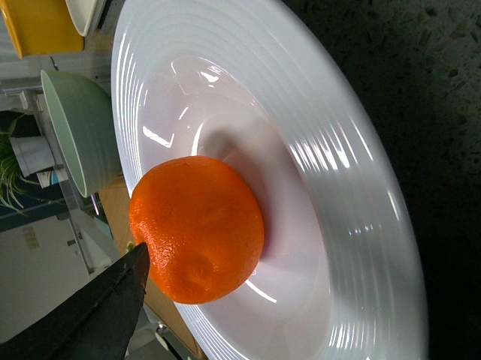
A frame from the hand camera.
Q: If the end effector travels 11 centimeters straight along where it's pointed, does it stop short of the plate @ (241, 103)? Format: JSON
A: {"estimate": false}
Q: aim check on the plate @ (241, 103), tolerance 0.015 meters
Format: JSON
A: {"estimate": false}
